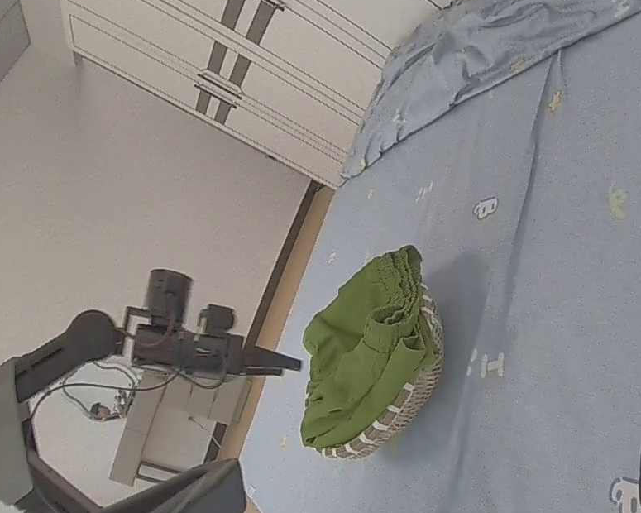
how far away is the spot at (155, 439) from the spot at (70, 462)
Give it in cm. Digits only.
65.7
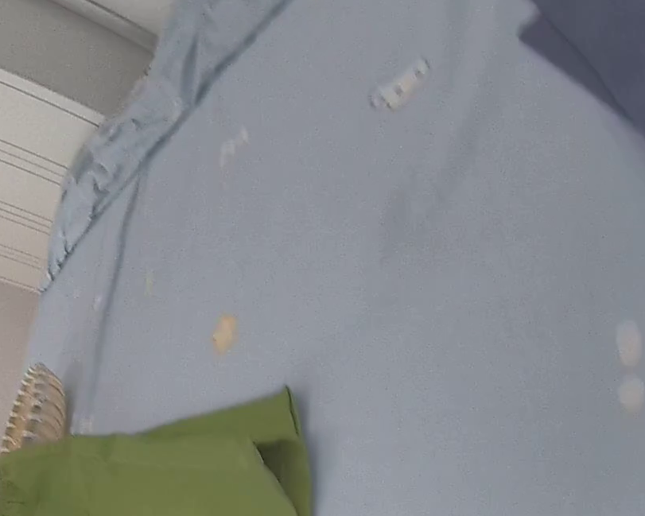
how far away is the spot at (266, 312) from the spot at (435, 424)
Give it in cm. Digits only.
16.6
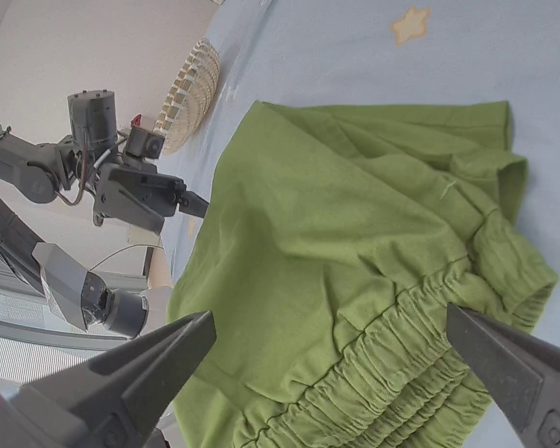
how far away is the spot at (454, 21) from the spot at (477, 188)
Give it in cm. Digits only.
12.2
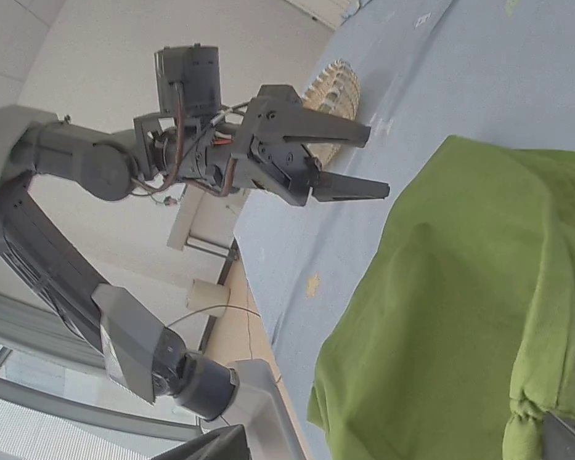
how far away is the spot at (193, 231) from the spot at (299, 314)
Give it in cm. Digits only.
322.5
